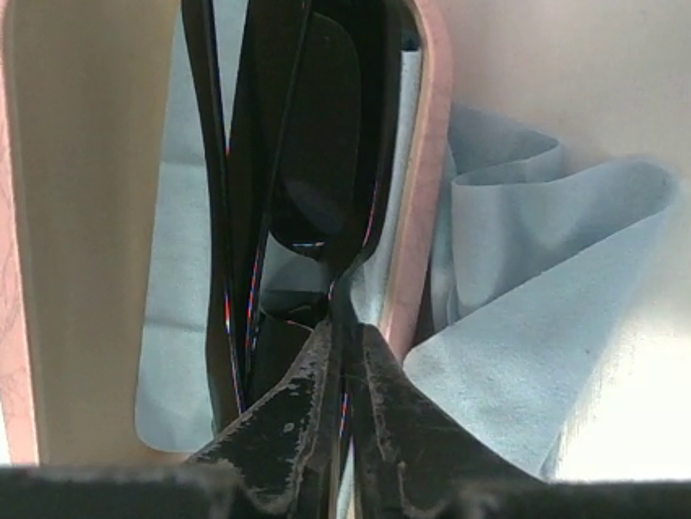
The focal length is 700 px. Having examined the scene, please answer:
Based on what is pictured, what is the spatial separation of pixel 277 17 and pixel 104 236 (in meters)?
0.058

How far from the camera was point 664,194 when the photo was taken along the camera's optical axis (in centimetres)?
13.1

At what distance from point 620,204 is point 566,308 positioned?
0.023 m

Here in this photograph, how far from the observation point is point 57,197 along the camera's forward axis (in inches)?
5.45

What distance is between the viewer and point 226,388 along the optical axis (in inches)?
6.05

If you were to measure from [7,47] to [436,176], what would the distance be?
82 millimetres

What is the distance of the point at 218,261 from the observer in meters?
0.145

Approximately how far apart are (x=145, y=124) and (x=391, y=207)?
5.5cm

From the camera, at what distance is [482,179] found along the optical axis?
0.146m

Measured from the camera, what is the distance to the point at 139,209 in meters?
0.152

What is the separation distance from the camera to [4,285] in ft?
0.454

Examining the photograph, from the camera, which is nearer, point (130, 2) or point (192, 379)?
point (130, 2)

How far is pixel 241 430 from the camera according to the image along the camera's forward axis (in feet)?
0.294

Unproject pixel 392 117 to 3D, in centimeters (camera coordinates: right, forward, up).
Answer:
(0.9, 13.4, 2.7)

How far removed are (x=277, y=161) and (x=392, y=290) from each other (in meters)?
0.035

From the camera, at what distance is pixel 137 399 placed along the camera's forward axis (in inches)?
6.40

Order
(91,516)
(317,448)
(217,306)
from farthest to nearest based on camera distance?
1. (217,306)
2. (317,448)
3. (91,516)

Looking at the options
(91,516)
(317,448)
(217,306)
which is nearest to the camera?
(91,516)

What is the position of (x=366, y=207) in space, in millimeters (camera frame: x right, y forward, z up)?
(4, 139, 10)

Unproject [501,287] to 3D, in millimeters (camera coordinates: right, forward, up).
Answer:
(33, 146, -6)

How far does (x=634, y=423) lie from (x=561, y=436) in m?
0.017

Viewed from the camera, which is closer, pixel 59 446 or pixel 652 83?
pixel 652 83
